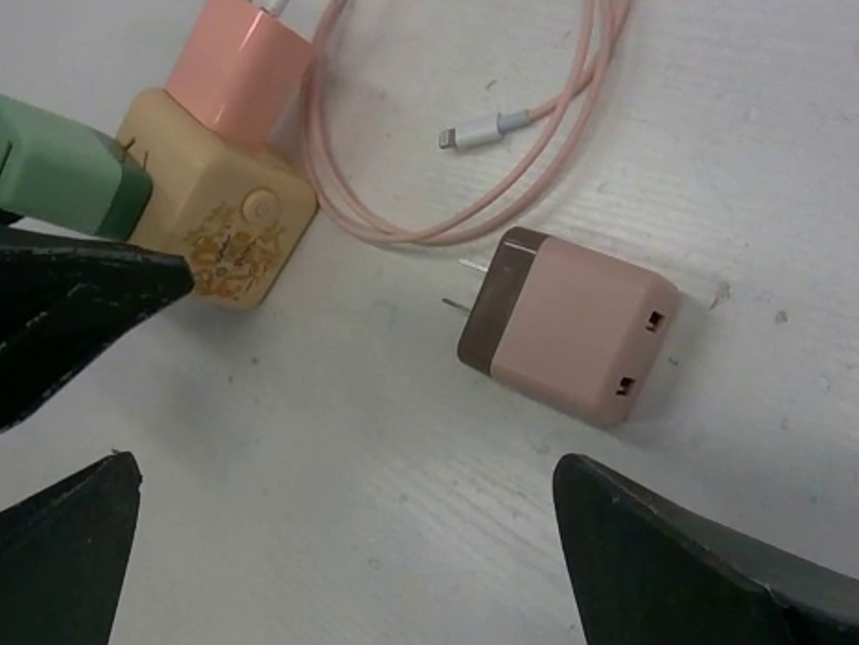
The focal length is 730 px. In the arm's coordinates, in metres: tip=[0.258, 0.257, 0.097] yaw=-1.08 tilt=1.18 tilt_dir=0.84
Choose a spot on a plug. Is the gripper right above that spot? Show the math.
Plug: pixel (568, 319)
Going straight down, the gripper lands at: (529, 484)
Error right in the image ≈ 0.026 m
Error up in the image ≈ 0.040 m
Image right, in the arm's axes = (cos(yaw), sin(yaw)) = (cos(-1.08), sin(-1.08)) = (0.471, -0.882)
Image up, in the arm's axes = (-sin(yaw), cos(yaw)) = (0.882, 0.471)
Move = error right × image right + error up × image up = 0.026 × (0.471, -0.882) + 0.040 × (0.882, 0.471) = (0.048, -0.004) m
Goal = tip + move = (0.258, 0.257) + (0.048, -0.004) = (0.306, 0.253) m
Distance to move = √(0.048² + (-0.004)²) = 0.048 m
Lined up (within 0.02 m)? 0.048 ≥ 0.02, so no
